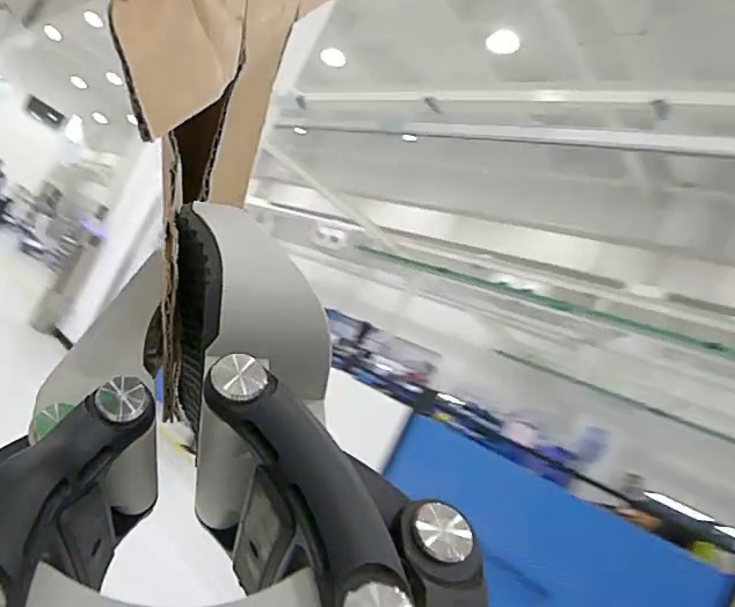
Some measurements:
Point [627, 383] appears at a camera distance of five hundred one centimetres.
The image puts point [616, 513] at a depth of two hundred seventy-one centimetres.
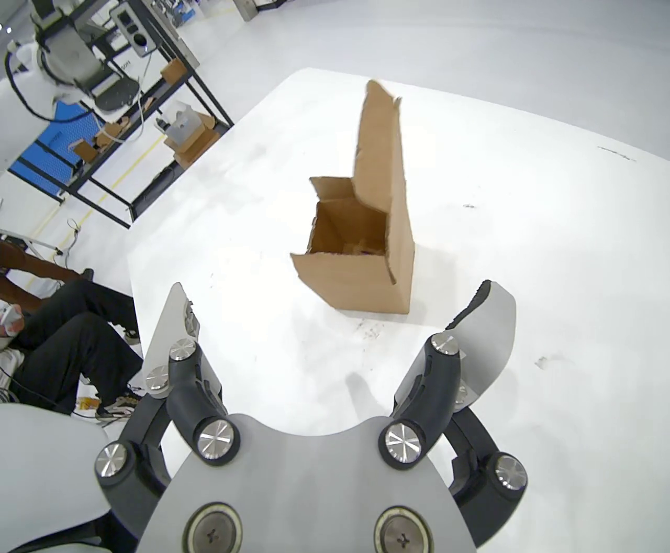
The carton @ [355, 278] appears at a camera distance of nineteen centimetres.
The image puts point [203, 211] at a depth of forty-nine centimetres.
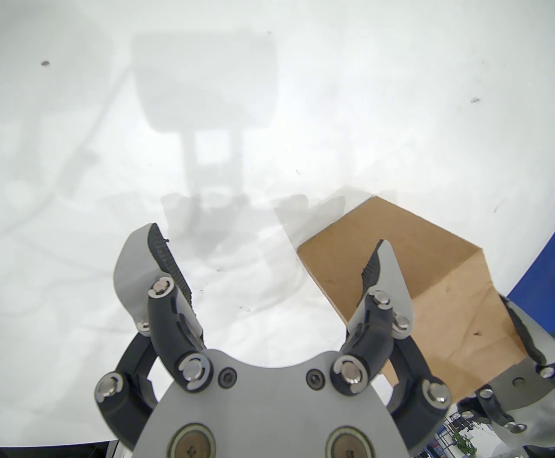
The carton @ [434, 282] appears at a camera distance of ten centimetres.
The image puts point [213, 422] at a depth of five centimetres.
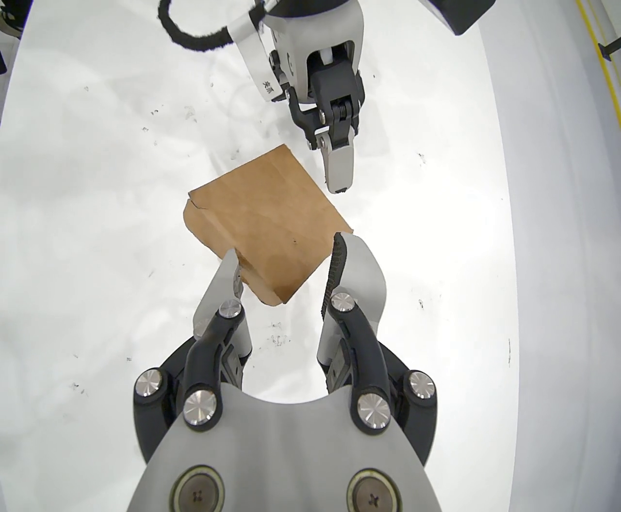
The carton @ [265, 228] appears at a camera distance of twelve centimetres.
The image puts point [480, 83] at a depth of thirty centimetres.
